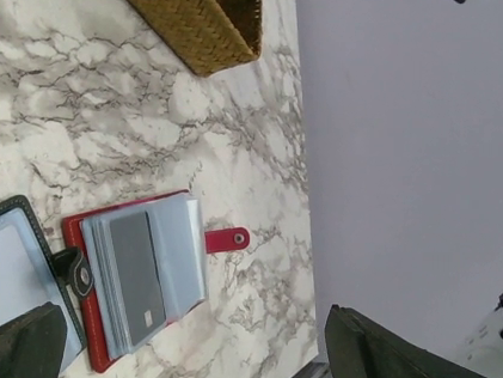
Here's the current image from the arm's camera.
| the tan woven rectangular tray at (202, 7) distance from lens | 36.2 centimeters |
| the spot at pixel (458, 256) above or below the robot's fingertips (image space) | above |
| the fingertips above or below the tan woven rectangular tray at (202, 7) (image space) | below |
